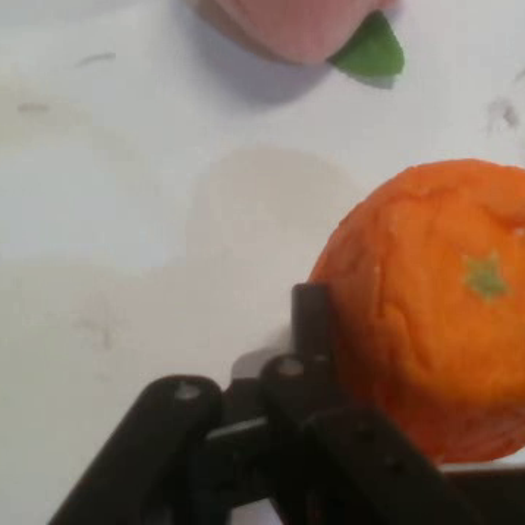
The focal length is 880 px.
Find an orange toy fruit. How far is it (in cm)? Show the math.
Pixel: (458, 274)
Edge pixels: (419, 165), (505, 453)
Span in pixels = √((505 − 419)² + (453 − 165)²) = 301 px
Actual span ≈ 5.5 cm
Depth = focal length × actual span ÷ span in pixels = 880 × 5.5 ÷ 301 = 16.1 cm
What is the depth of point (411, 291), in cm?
15.1
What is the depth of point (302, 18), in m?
0.252
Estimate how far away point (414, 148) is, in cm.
27.5
